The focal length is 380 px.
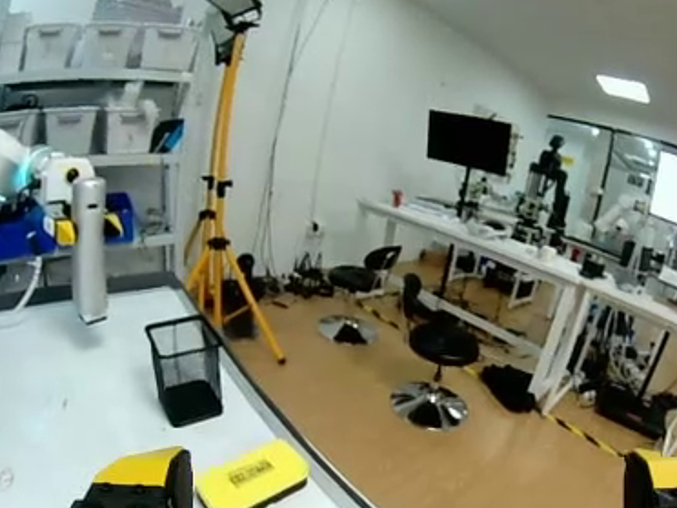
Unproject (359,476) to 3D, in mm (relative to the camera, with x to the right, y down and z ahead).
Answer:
(50, 809, 1241)

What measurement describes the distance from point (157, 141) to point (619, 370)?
318.5cm

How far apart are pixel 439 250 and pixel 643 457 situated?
4.499 m

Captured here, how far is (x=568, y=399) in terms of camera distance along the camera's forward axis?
1773 mm

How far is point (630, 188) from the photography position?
4257mm

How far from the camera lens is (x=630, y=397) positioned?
169.7cm

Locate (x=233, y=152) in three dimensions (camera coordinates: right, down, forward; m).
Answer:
(-0.734, -0.701, 2.523)

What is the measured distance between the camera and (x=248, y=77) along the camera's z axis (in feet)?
7.909

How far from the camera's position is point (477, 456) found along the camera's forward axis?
53.56 inches

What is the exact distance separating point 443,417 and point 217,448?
1464 millimetres

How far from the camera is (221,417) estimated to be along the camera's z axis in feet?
1.363

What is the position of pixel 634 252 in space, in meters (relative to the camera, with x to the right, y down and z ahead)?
(2.046, -0.062, 2.110)

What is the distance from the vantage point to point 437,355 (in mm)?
1464

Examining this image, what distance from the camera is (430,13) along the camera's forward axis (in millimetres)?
3182

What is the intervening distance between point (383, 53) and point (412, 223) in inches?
68.78

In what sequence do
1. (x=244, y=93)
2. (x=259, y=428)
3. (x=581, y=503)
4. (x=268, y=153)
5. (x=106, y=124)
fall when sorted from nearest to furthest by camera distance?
1. (x=259, y=428)
2. (x=581, y=503)
3. (x=106, y=124)
4. (x=244, y=93)
5. (x=268, y=153)

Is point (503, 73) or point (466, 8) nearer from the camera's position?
point (466, 8)

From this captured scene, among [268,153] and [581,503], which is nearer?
[581,503]

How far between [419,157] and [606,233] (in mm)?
1923

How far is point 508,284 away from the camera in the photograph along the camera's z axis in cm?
344.0

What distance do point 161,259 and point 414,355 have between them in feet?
5.451

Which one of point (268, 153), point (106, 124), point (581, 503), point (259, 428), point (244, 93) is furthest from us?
point (268, 153)

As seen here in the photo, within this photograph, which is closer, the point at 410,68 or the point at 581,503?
the point at 581,503
